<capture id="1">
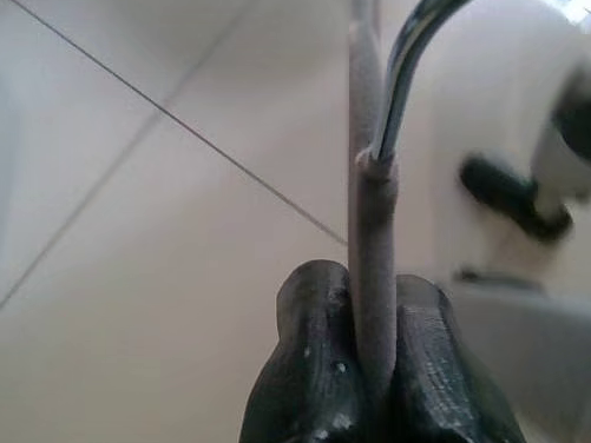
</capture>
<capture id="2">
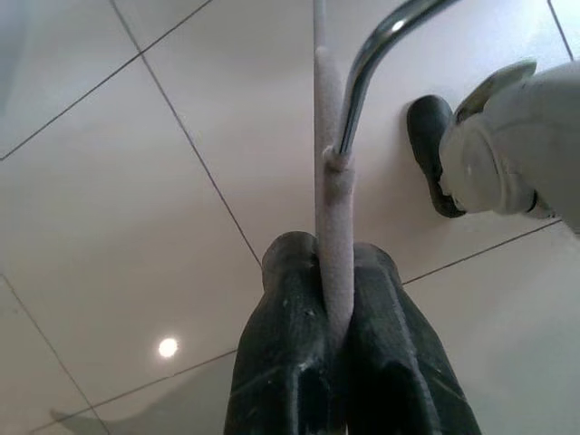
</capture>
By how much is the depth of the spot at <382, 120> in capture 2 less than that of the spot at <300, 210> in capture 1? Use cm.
16.4 cm
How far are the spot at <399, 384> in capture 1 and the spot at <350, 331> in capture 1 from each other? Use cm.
1.1 cm
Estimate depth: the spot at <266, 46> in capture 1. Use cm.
82.6 cm
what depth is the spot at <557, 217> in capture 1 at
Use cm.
70.9 cm
